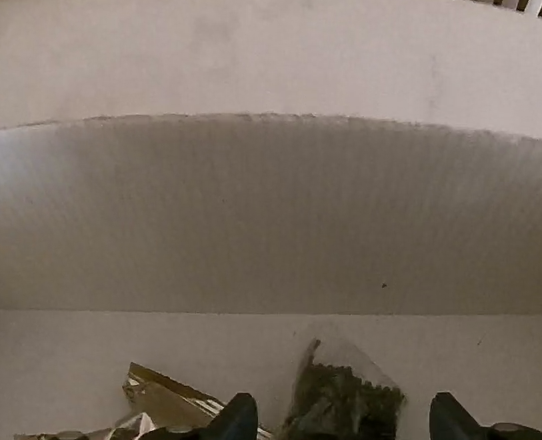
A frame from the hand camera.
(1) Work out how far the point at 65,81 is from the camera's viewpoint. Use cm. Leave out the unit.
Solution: 29.4
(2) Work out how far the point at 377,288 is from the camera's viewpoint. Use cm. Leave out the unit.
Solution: 18.5
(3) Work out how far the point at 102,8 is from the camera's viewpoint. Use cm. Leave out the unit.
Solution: 33.8
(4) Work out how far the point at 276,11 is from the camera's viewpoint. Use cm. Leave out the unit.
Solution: 32.7
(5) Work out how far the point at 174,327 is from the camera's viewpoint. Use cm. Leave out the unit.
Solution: 20.2
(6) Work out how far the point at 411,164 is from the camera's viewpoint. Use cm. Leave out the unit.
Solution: 13.1
